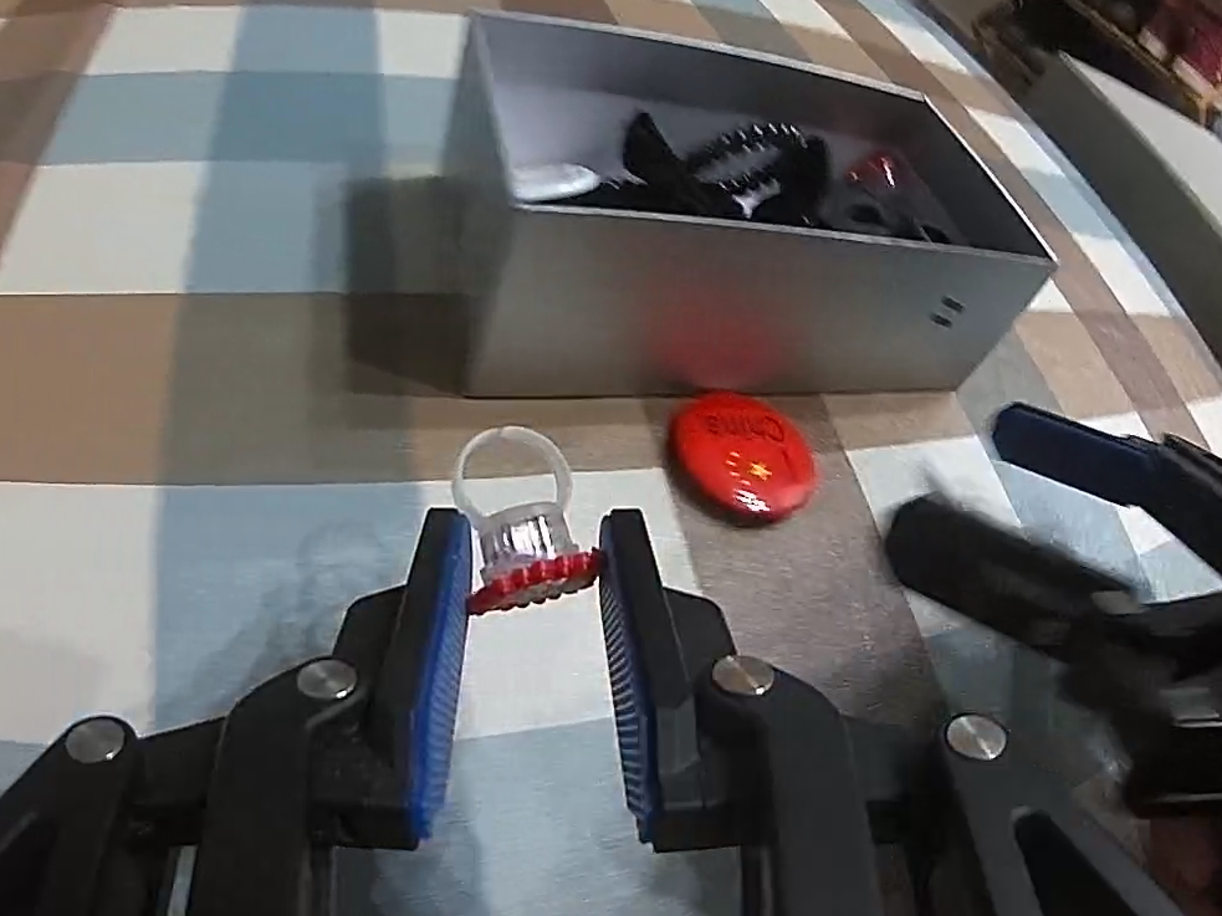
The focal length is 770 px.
Query: How wide should I open the fingers to get around the red badge at x=736, y=448?
Result: 1.6 in or so.
Query: What distance separates the grey box at x=584, y=301 from the red badge at x=736, y=448?
Result: I get 2.4 in.
